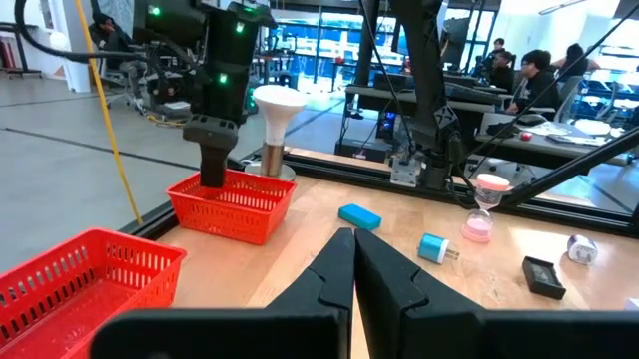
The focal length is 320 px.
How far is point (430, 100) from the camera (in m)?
0.565
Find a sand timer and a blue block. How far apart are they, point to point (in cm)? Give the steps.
Sand timer: at (493, 184), depth ≈ 46.3 cm
Blue block: at (353, 213), depth ≈ 50.5 cm
Difference in the image plane ≈ 20.2 cm
Depth difference = 50.5 − 46.3 = 4.2 cm
Total distance = √(difference in the image plane² + depth difference²) = √(20.2² + 4.2²) = 20.6 cm
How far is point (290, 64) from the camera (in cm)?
417.8
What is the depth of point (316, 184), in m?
0.638
